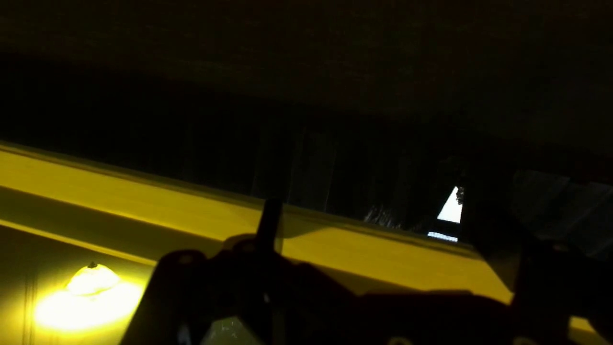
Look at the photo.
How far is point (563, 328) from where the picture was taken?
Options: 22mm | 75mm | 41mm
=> 75mm
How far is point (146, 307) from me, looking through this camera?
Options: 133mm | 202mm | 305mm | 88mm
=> 88mm
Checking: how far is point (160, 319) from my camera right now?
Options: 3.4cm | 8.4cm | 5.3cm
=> 8.4cm
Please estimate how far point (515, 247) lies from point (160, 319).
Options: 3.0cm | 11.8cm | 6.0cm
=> 11.8cm
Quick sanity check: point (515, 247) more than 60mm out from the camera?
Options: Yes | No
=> Yes
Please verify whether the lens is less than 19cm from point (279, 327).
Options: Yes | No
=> Yes
